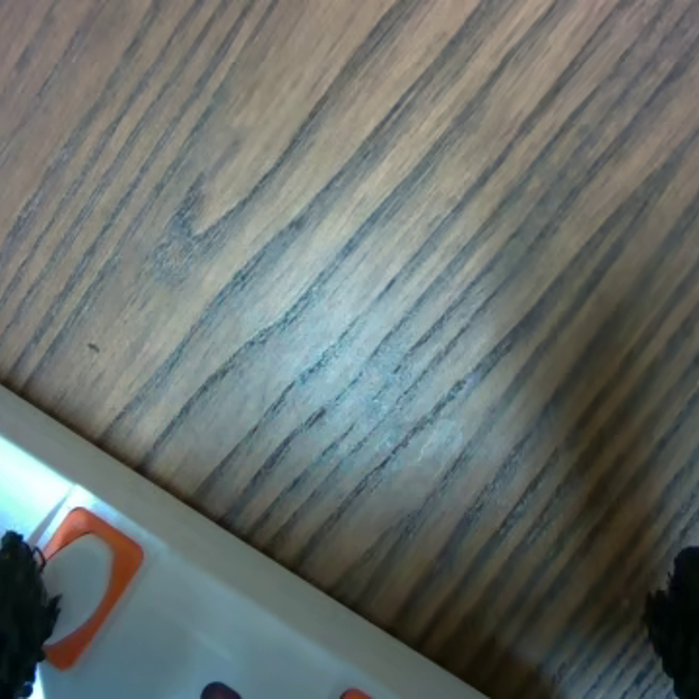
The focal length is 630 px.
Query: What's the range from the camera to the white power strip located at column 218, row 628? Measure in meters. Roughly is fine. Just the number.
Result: 0.10
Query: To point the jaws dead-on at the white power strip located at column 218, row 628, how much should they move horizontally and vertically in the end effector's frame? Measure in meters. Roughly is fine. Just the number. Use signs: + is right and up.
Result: (-0.02, -0.01)
